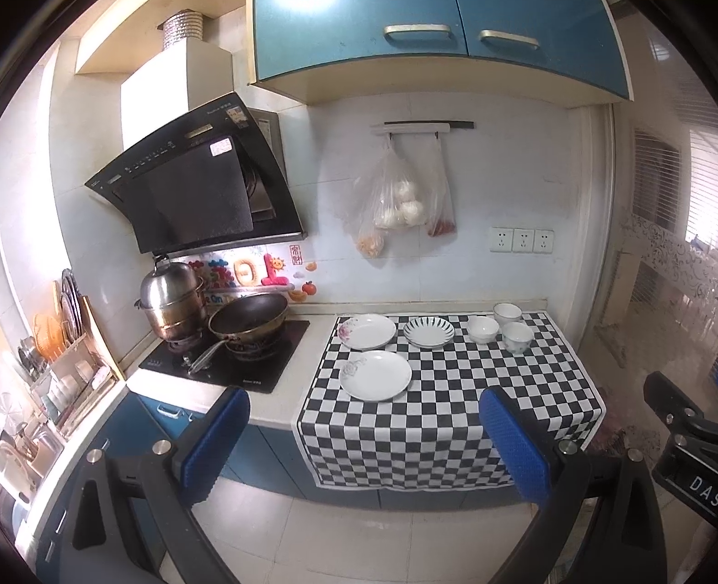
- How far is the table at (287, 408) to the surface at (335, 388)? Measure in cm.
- ~14.6 centimeters
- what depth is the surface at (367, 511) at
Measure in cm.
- Maybe 97.2 centimeters.
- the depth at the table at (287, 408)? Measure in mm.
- Maybe 701 millimeters.
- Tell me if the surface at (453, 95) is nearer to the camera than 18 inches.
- Nope
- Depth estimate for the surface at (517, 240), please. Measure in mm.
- 875 millimeters, roughly.
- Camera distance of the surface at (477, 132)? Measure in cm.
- Its depth is about 73.5 centimeters.
